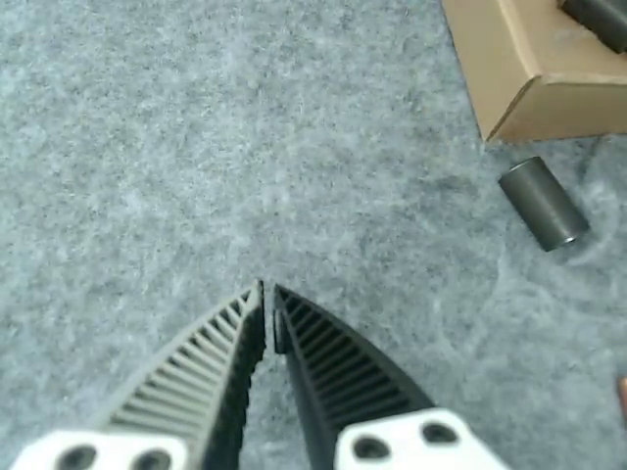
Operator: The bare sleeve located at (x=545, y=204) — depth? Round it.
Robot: 16 cm
